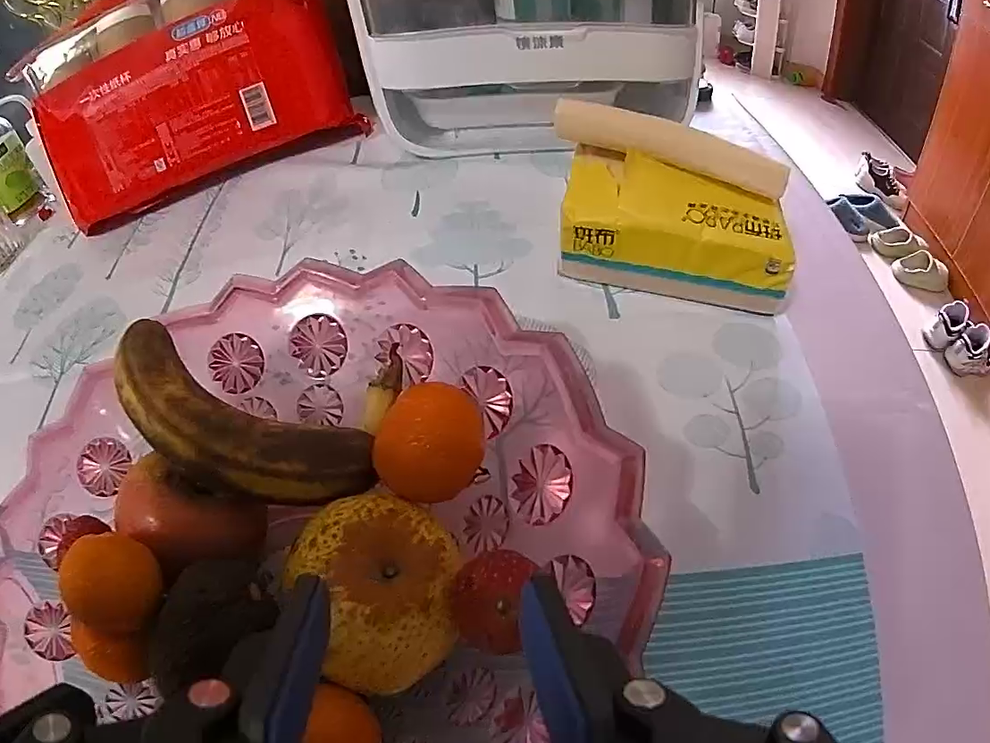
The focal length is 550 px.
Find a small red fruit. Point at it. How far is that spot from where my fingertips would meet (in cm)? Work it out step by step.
Where the fingertips would meet: pixel (428, 596), depth ~ 12.9 cm
Small red fruit: pixel (496, 608), depth ~ 15.6 cm
Ahead = object depth - fingertip depth = 15.6 - 12.9 = 2.7 cm
Right of the fingertips ~ 2.0 cm
Down from the fingertips ~ 1.1 cm
Distance = sqrt(ahead**2 + right**2 + down**2) = sqrt(2.7**2 + 2.0**2 + 1.1**2) = 3.5 cm
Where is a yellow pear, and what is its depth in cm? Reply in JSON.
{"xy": [381, 586], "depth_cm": 16.6}
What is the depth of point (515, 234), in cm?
32.9
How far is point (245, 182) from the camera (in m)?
0.43
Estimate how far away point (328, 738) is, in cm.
15.5
